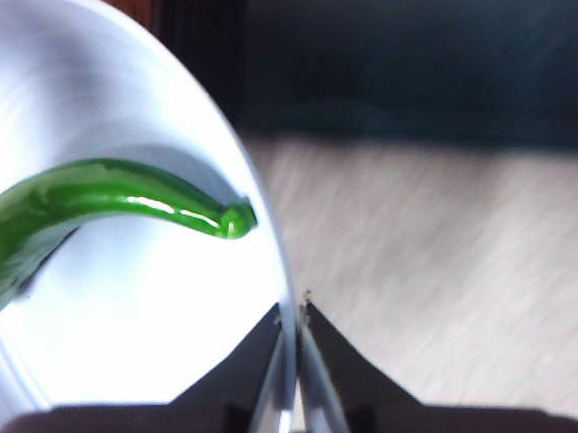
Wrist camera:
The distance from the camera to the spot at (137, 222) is 169 millimeters.
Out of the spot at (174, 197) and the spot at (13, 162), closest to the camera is the spot at (174, 197).
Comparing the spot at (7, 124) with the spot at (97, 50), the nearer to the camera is the spot at (97, 50).
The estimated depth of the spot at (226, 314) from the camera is 153 millimeters.
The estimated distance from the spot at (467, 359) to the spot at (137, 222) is 146 millimeters.
